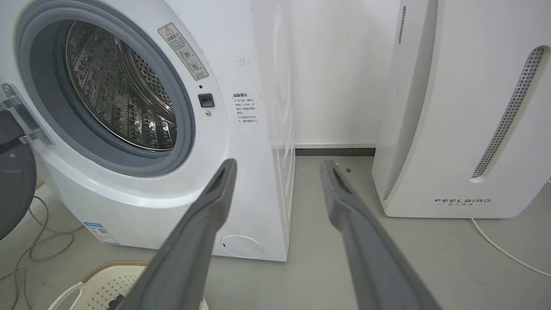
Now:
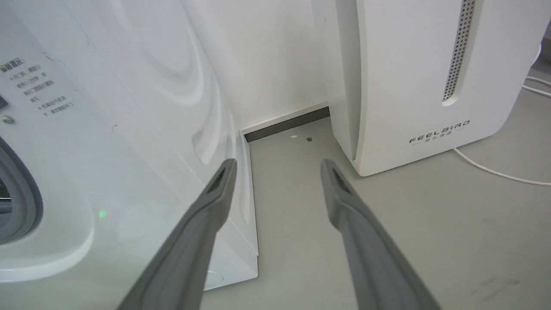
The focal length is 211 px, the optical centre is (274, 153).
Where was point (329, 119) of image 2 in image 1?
[371, 159]
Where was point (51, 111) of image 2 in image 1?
[243, 120]
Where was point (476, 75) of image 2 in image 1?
[503, 167]
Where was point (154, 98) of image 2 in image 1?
[277, 120]
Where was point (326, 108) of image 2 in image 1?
[372, 149]
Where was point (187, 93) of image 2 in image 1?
[283, 115]
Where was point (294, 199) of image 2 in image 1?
[325, 214]
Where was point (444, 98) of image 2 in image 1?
[473, 176]
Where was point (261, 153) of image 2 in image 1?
[304, 168]
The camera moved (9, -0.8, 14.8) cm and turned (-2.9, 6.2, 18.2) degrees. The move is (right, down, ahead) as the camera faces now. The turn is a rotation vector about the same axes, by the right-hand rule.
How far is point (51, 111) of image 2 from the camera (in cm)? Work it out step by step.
Match in image 1: (243, 120)
Lens distortion: too large to triangulate
Estimated depth ≈ 17.2 cm
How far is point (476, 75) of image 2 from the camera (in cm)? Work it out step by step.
Match in image 1: (503, 167)
Lens distortion: too large to triangulate
Estimated depth ≈ 39.1 cm
